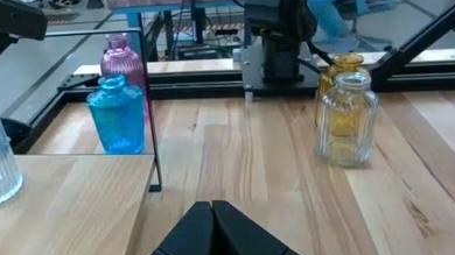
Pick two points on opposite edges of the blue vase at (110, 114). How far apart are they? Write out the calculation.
True size ≈ 6.2 cm
Opposite edges: (92, 114), (142, 114)
Size in the image = 142 - 92 = 50 px
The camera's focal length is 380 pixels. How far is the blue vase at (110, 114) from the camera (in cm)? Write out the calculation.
Depth = focal length * true size / size in the image = 380 * 6.2 / 50 = 47.1 cm
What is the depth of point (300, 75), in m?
0.606
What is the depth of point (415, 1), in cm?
372.6
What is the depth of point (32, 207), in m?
0.348
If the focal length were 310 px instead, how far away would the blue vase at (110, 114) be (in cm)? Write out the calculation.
Depth = focal length * true size / size in the image = 310 * 6.2 / 50 = 38.4 cm
